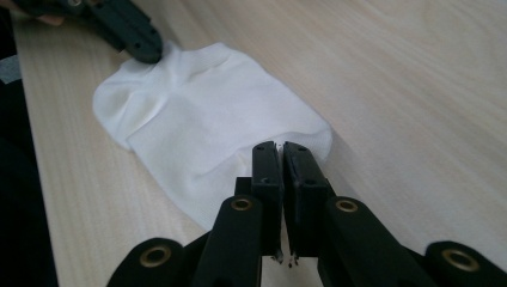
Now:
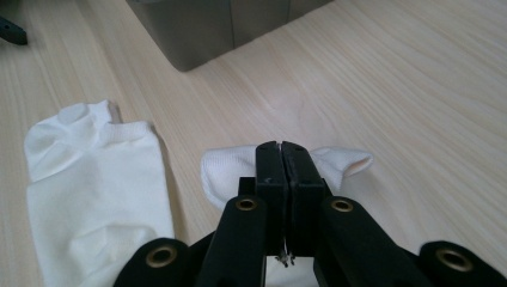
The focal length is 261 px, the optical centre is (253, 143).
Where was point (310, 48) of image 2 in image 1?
out of view
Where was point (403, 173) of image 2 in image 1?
out of view
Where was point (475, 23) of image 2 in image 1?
out of view
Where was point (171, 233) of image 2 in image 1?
hidden
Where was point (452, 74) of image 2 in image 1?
out of view
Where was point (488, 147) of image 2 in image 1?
out of view
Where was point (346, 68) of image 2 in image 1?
out of view
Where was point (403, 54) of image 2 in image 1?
out of view
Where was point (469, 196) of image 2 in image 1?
out of view
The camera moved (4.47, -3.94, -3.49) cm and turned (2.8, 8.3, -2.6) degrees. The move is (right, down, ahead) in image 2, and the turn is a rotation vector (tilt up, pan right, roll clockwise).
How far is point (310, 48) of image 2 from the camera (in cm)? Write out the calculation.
In image 1: out of view, so can't triangulate
Depth: about 23.4 cm
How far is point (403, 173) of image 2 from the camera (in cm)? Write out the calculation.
In image 1: out of view, so can't triangulate
Depth: about 17.8 cm
